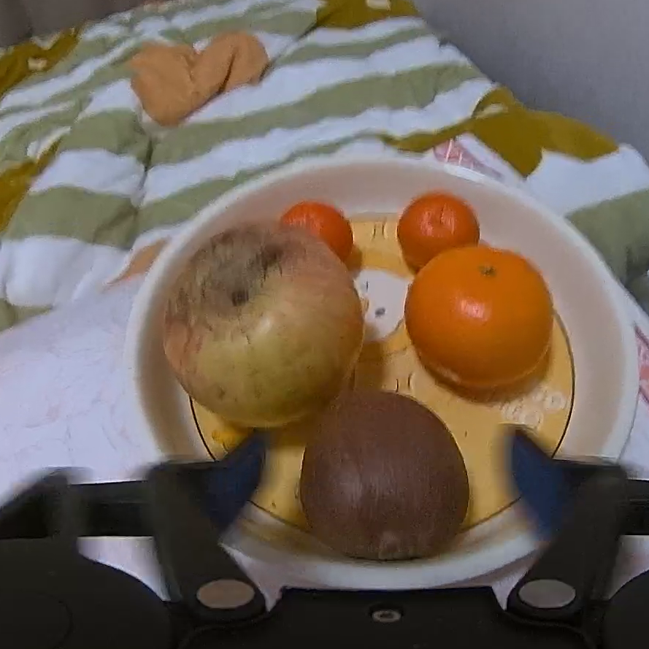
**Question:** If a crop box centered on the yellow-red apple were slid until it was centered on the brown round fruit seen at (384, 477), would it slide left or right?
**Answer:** right

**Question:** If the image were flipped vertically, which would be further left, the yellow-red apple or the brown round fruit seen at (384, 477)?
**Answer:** the yellow-red apple

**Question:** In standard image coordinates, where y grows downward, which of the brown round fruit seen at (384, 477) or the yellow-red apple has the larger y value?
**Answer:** the brown round fruit

